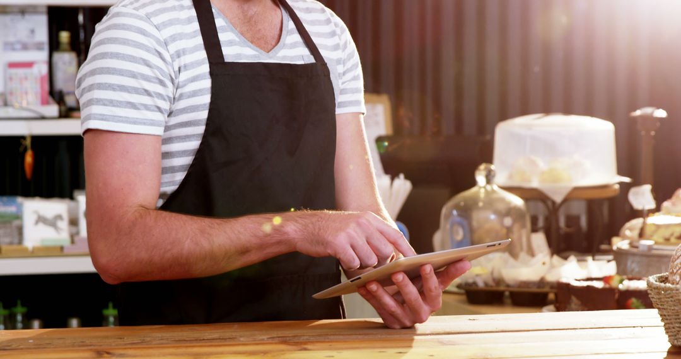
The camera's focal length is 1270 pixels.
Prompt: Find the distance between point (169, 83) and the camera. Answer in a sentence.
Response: The camera is separated from point (169, 83) by 5.9 feet.

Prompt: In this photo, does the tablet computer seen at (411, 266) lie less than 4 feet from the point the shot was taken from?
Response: no

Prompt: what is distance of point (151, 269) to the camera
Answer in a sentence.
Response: Seen from the camera, point (151, 269) lies at a depth of 5.8 feet.

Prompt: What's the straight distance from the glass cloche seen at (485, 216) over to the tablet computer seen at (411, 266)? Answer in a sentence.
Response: The tablet computer seen at (411, 266) lies at a distance from the glass cloche seen at (485, 216) of about 3.2 feet.

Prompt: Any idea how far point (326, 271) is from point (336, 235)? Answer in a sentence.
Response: Going straight from point (326, 271) to point (336, 235) covers 0.7 feet.

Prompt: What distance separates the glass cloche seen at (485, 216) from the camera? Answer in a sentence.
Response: The glass cloche seen at (485, 216) lies at roughly 8.6 feet from the camera.

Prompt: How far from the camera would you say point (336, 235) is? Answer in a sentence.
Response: The camera sees point (336, 235) at a depth of 5.5 feet.

